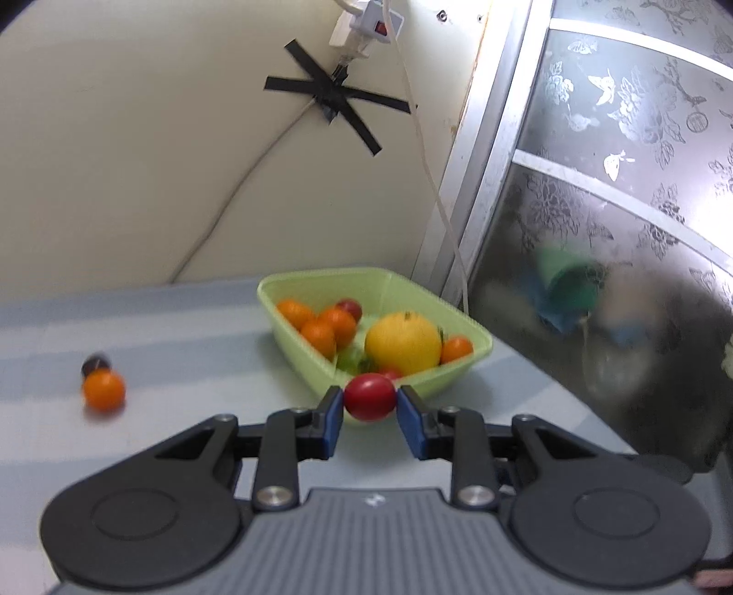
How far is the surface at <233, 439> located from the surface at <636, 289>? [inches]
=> About 20.0 in, straight-line.
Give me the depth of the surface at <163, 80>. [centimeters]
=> 24.2 cm from the camera.
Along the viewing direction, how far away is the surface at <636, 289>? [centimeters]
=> 37.8 cm.
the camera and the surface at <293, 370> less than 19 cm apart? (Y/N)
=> N
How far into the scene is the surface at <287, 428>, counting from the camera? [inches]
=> I'd estimate 3.7 in.
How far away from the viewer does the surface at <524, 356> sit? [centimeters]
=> Estimated at 54.5 cm.
